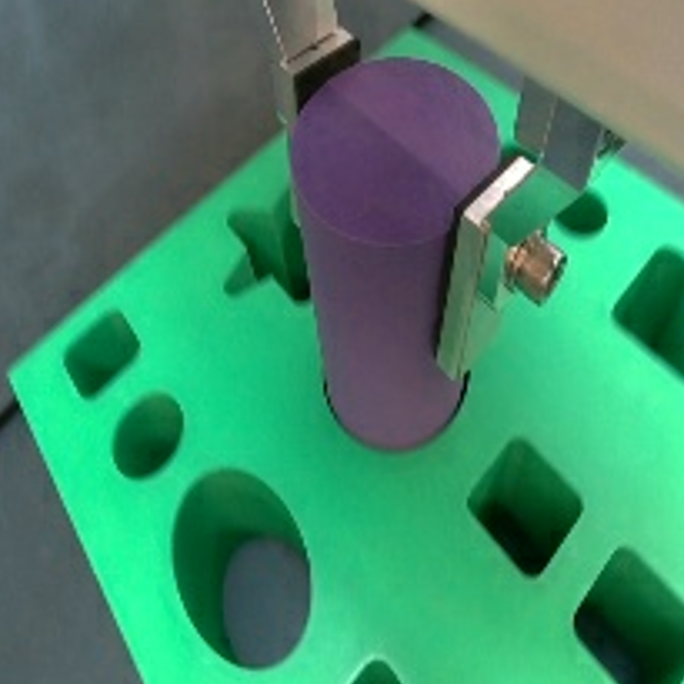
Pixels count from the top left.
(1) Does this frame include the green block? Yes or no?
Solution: yes
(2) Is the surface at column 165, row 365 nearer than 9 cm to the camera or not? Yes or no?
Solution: no
